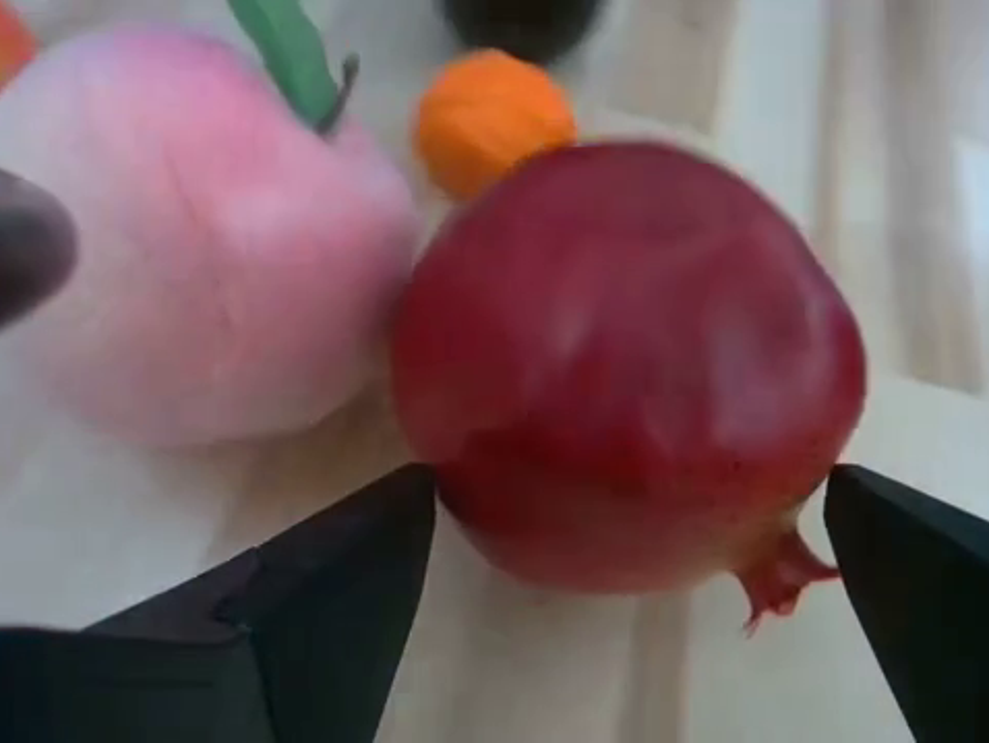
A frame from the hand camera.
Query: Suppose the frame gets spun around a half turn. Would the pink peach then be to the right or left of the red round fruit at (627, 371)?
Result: right
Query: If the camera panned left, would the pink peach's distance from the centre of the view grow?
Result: no
